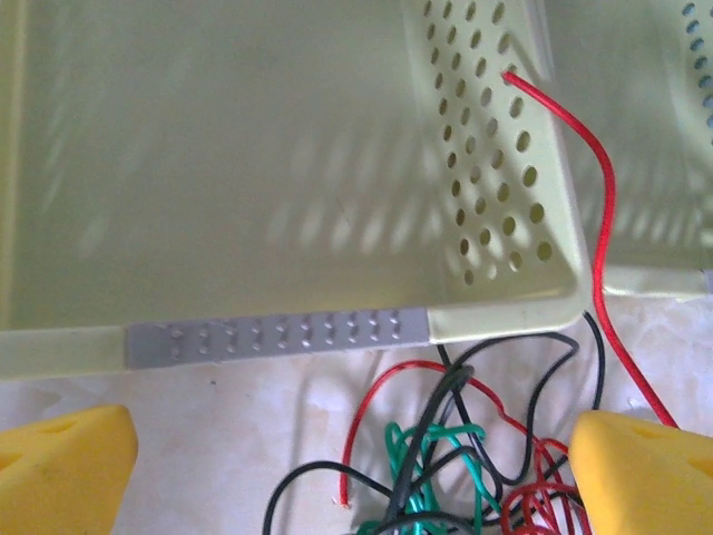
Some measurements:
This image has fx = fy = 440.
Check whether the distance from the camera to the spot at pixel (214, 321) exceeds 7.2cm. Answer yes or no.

yes

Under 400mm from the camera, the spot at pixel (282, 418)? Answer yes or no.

yes

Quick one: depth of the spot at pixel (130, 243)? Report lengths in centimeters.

18.2cm or so.

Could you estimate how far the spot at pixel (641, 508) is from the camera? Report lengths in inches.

Somewhere near 2.9in.

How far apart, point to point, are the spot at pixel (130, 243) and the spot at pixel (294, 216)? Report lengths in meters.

The distance is about 0.071m.

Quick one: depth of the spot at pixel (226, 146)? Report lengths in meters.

It's 0.204m away.

